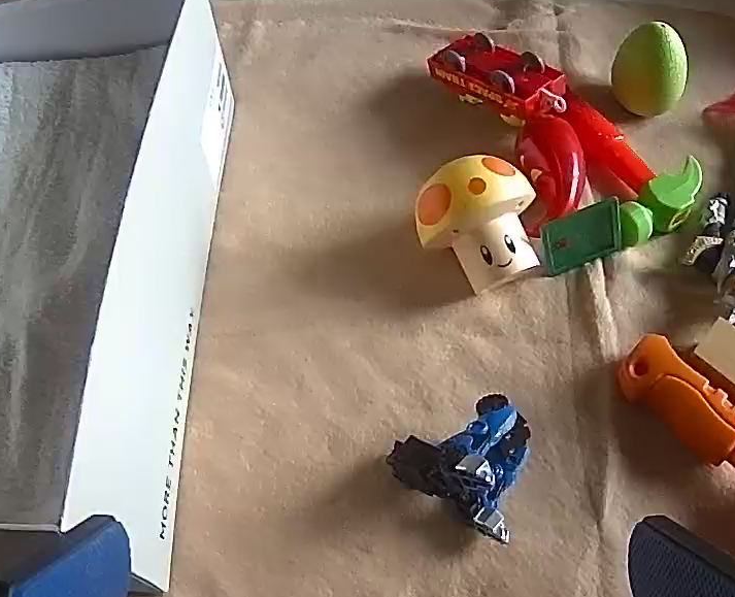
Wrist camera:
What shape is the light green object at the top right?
Egg-shaped

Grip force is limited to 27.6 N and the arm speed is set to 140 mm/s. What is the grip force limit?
The grip force limit is 27.6 N.

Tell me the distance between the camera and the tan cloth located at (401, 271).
16.9 inches

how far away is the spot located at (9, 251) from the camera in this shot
16.4 inches

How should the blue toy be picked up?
Gently, by its sturdy central body

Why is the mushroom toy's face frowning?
It isn't frowning; it's smiling

